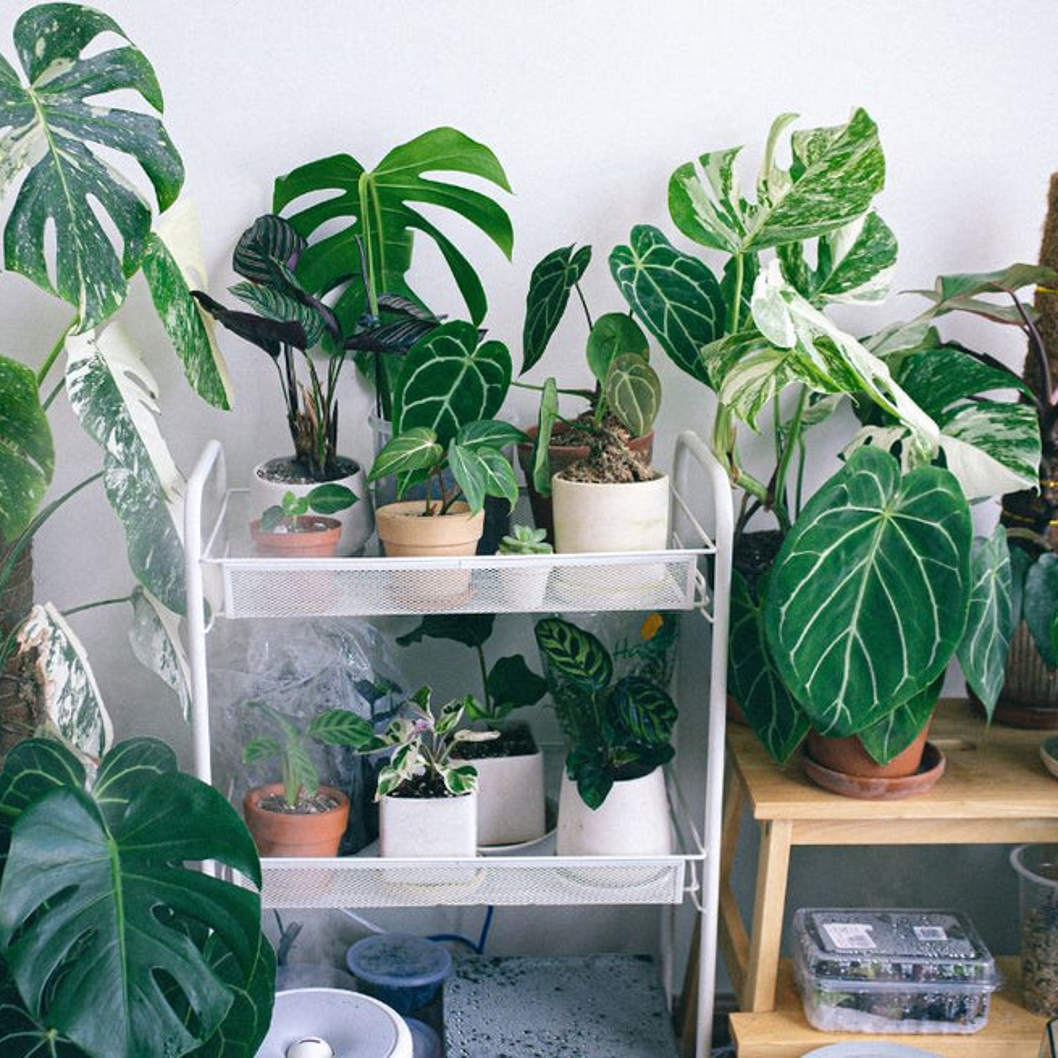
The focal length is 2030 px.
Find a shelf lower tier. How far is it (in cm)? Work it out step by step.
Location: (478, 882)
Edge pixels: (264, 882), (696, 877)
Size in the image = √((696 − 264)² + (882 − 877)²) = 432 px
Physical size ≈ 41.9 cm
Depth = focal length × physical size ÷ size in the image = 2030 × 41.9 ÷ 432 = 196.9 cm
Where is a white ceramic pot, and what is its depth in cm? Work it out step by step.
Location: (344, 517)
Edge pixels: (249, 485), (370, 517)
Size in the image = √((370 − 249)² + (517 − 485)²) = 125 px
Physical size ≈ 12.3 cm
Depth = focal length × physical size ÷ size in the image = 2030 × 12.3 ÷ 125 = 199.8 cm
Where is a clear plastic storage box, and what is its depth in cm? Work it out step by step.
Location: (892, 971)
Edge pixels: (793, 958), (999, 984)
Size in the image = √((999 − 793)² + (984 − 958)²) = 208 px
Physical size ≈ 19.8 cm
Depth = focal length × physical size ÷ size in the image = 2030 × 19.8 ÷ 208 = 193.2 cm
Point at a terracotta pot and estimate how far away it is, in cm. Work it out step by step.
Location: (558, 467)
Edge pixels: (529, 490), (653, 430)
Size in the image = √((653 − 529)² + (490 − 430)²) = 138 px
Physical size ≈ 13.5 cm
Depth = focal length × physical size ÷ size in the image = 2030 × 13.5 ÷ 138 = 198.6 cm
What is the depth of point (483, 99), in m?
2.061
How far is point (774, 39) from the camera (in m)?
2.041
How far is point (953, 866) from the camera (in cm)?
224.8
